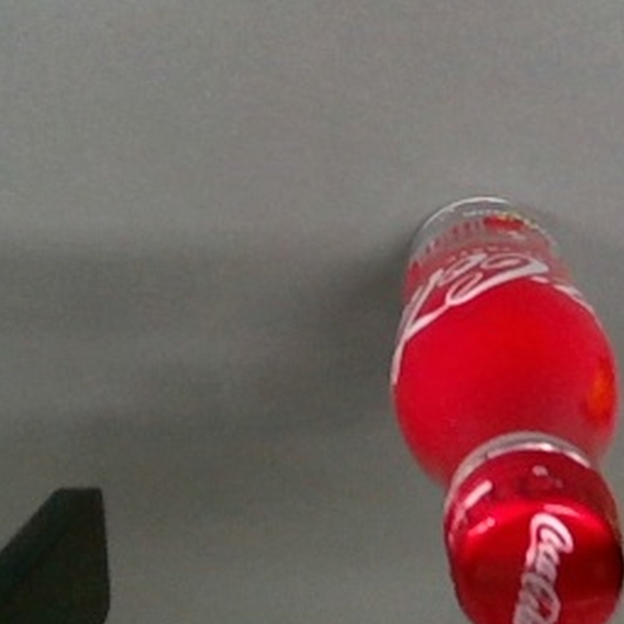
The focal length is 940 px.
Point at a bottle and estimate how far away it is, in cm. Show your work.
Pixel: (503, 364)
Endpoints: (402, 428), (616, 420)
Size in pixels = sqrt((616 - 402)^2 + (428 - 420)^2) = 214 px
Real size ≈ 4.3 cm
Distance from the camera = focal length * real size / size in pixels = 940 * 4.3 / 214 = 18.9 cm
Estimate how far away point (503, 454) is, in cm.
14.9
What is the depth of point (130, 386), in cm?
32.7
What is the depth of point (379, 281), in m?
0.323
